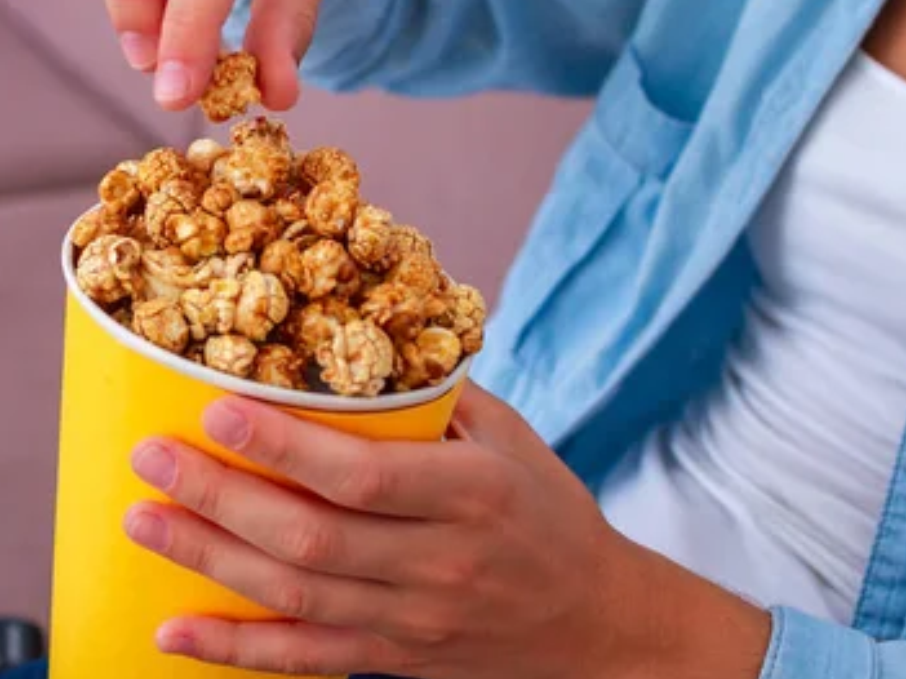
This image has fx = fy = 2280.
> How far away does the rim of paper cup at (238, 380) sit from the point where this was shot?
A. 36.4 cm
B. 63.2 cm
B
